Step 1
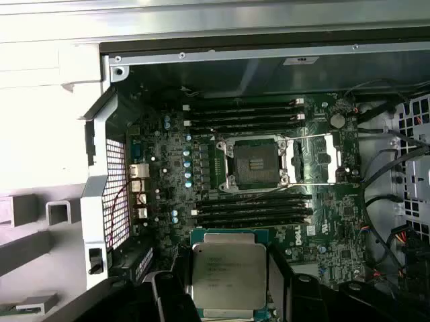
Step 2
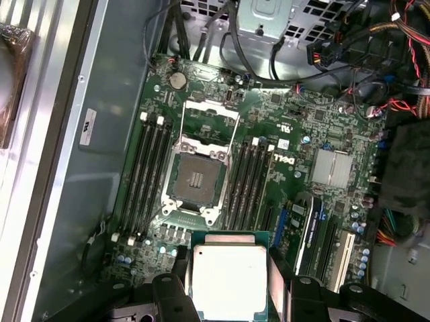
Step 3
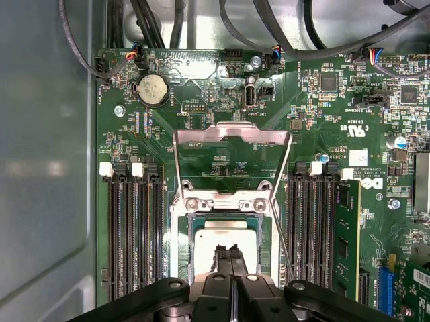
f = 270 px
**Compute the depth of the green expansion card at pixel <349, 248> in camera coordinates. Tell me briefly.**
Estimated at 0.165m.

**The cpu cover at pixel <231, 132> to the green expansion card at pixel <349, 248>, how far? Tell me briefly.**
Looks like 0.107m.

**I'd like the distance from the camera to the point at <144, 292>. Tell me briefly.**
Roughly 0.100m.

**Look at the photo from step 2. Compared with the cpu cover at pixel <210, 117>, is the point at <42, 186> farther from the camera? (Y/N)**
N

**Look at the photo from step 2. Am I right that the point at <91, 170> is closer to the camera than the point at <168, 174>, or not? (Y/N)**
Y

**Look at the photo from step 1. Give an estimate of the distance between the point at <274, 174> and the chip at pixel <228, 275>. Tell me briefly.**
Looks like 0.222m.

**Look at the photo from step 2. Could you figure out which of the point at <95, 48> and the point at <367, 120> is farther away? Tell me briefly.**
The point at <367, 120> is the farther one.

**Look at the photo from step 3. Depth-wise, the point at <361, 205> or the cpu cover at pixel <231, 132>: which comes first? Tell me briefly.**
The cpu cover at pixel <231, 132>, it seems.

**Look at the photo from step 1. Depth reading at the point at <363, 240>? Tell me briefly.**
Roughly 0.359m from the viewpoint.

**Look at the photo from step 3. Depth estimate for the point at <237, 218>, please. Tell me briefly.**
About 0.181m.

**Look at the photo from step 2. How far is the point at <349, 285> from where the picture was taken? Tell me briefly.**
It's about 0.104m away.

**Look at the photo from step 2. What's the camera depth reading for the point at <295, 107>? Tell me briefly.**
Approximately 0.332m.

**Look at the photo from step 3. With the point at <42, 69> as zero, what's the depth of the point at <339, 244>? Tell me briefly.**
About 0.048m further away.

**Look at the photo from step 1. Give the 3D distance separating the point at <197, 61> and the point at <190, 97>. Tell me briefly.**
Around 0.142m.

